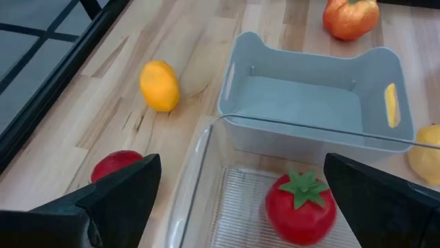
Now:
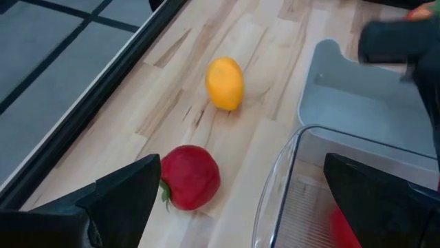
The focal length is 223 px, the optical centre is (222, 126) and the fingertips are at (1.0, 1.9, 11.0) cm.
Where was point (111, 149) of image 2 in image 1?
[49, 166]
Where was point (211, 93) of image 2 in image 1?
[146, 97]
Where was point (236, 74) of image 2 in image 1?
[168, 77]
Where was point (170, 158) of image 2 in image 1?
[99, 165]
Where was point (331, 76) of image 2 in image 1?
[263, 66]
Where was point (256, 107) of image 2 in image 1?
[194, 105]
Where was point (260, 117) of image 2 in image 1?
[199, 114]
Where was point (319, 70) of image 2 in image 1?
[249, 62]
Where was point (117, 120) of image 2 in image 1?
[55, 136]
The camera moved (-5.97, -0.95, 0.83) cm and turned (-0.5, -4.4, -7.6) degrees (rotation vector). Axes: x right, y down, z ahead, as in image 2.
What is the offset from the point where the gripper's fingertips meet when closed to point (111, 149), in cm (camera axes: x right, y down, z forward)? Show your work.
Match in image 1: (49, 166)
Lens distortion: small
With the camera's turn undone = (49, 166) rotated by (0.5, 4.4, 7.6) degrees = (72, 141)
Disparity in x = 72 − 111 = -39 px
Pixels from centre = 72 − 222 = -150 px
Depth = (focal length × move right − pixels from centre × move ahead) / disparity = (223 × (-5.97) − (-150) × 0.83) / (-39) = (-1331.31 − (-124.5)) / (-39) = -1206.81 / (-39) = 30.9 cm
Right of the camera ≈ -15.5 cm
Down from the camera ≈ 3.3 cm
Offset = (right, down, depth) − fingertips = (-15.5, 3.3, 30.9) − (1.0, 1.9, 11.0) = (-16.5, 1.4, 19.9) cm
Between the fingers? no
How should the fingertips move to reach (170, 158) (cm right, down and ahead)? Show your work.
Match in image 1: (99, 165)
Lens distortion: small
With the camera's turn undone = (99, 165) rotated by (0.5, 4.4, 7.6) degrees = (117, 147)
Disparity in x = 117 − 170 = -53 px
Pixels from centre = 117 − 222 = -105 px
Depth = (focal length × move right − pixels from centre × move ahead) / disparity = (223 × (-5.97) − (-105) × 0.83) / (-53) = (-1331.31 − (-87.15)) / (-53) = -1244.16 / (-53) = 23.5 cm
Right of the camera = (x − centre x) × depth / focal length = (170 − 222) × 23.5 / 223 = -5.5 cm
Down from the camera = (y − centre y) × depth / focal length = (158 − 126) × 23.5 / 223 = 3.4 cm
Offset = (right, down, depth) − fingertips = (-5.5, 3.4, 23.5) − (1.0, 1.9, 11.0) = (-6.5, 1.5, 12.5) cm
Between the fingers? no
